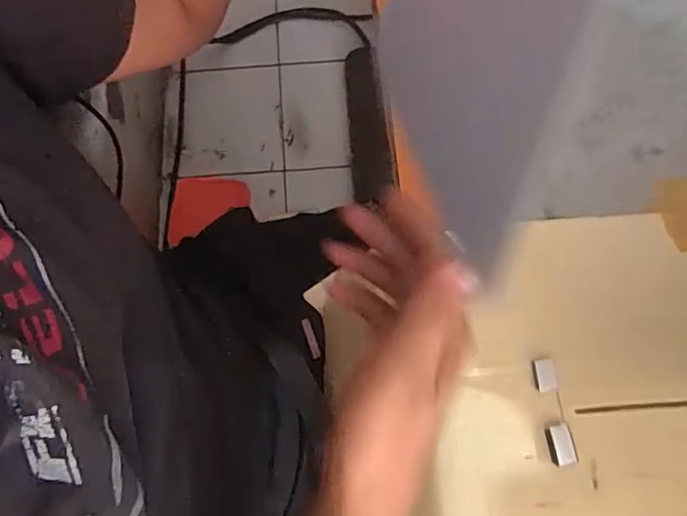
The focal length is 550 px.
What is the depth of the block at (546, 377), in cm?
36.0
